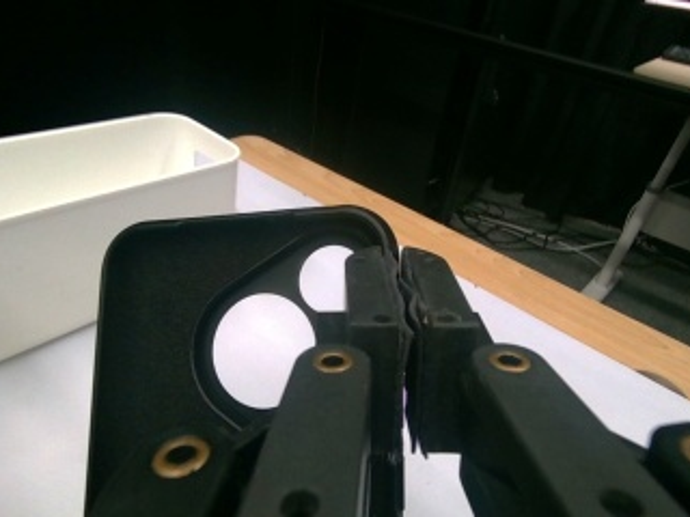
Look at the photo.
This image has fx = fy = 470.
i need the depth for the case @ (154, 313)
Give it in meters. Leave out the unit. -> 0.099
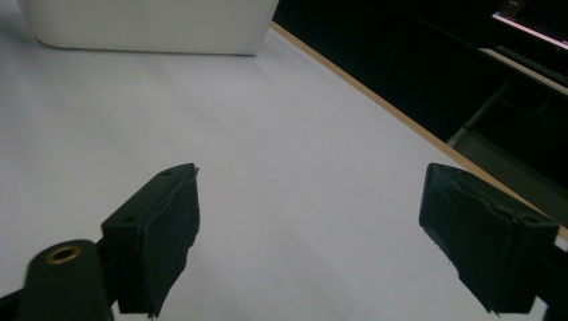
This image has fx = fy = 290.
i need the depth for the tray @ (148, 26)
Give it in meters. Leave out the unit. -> 0.303
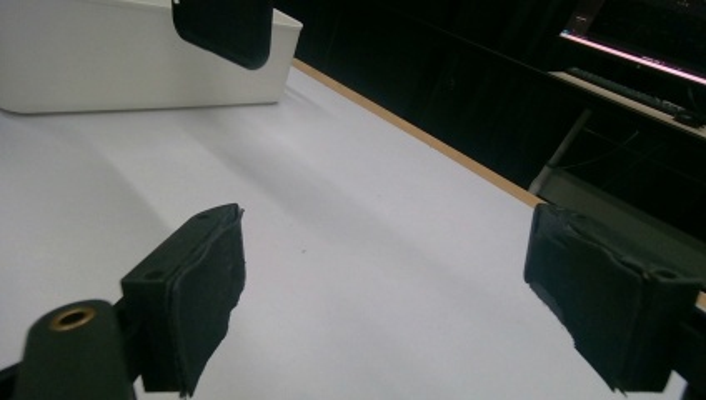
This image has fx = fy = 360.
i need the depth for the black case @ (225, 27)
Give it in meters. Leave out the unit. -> 0.209
